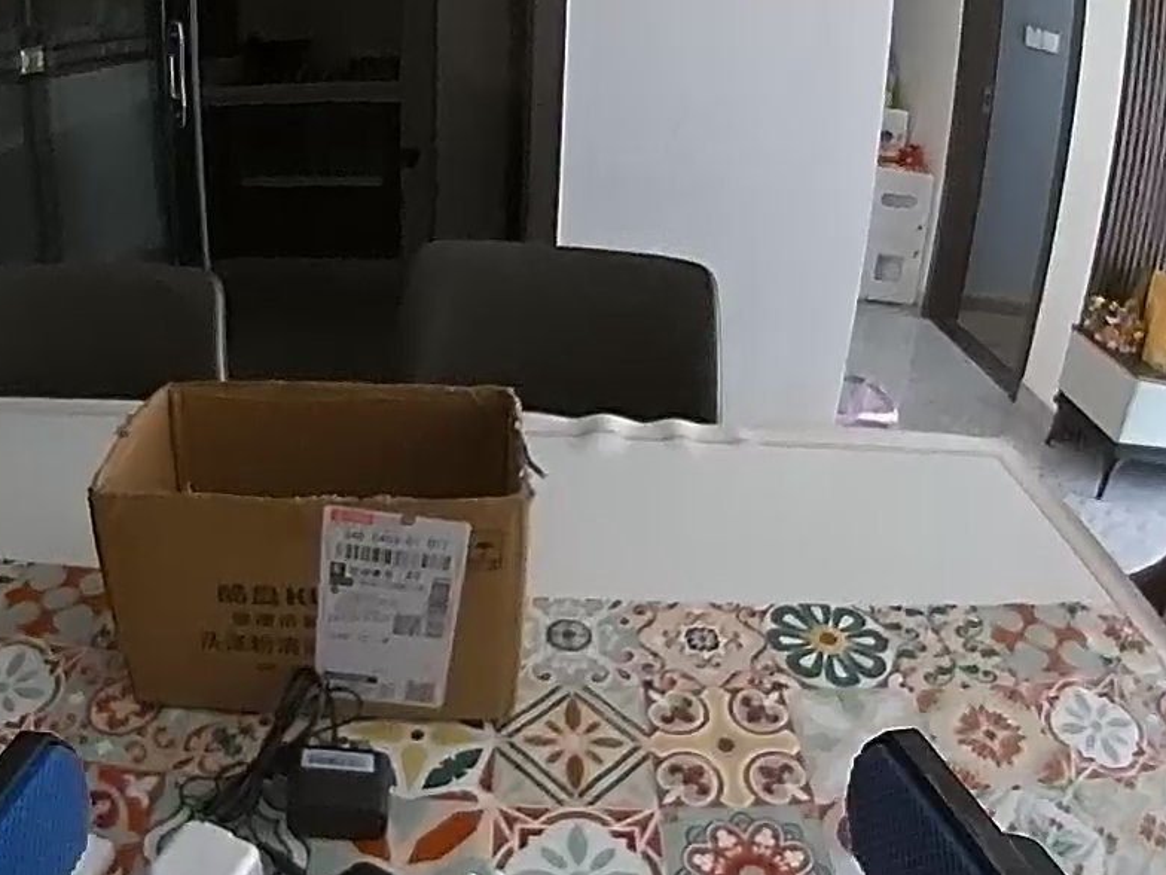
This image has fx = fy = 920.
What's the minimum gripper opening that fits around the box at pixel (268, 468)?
Maybe 23.3cm.
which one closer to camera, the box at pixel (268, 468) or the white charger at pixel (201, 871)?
The white charger is closer.
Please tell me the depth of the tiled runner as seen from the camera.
Roughly 48.0cm from the viewpoint.
